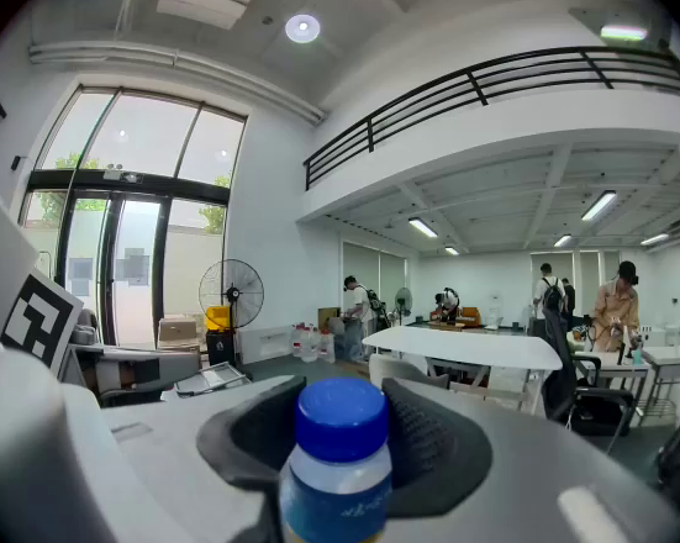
the spot at (296, 205) depth value: 3.51 m
distance from camera to the spot at (200, 388): 1.34 m
the spot at (223, 193) → the spot at (261, 269) length: 1.51 m
depth of the spot at (223, 193): 2.83 m
